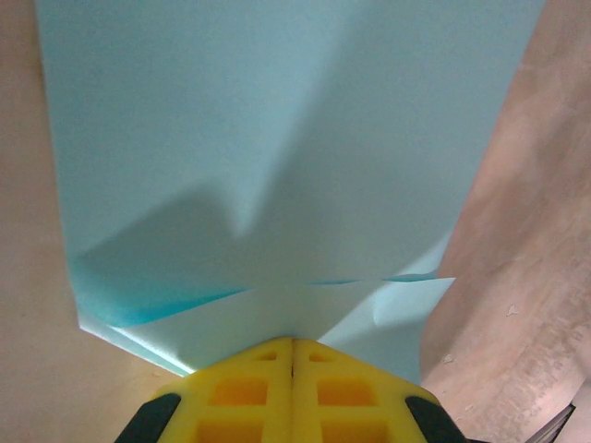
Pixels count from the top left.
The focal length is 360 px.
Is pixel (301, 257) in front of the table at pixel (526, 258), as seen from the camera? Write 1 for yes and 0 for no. 1
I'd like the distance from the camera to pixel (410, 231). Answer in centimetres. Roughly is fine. ~10 centimetres
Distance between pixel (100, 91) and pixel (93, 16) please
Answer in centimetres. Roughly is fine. ~1 centimetre
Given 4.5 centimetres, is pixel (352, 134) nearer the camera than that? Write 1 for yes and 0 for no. 0
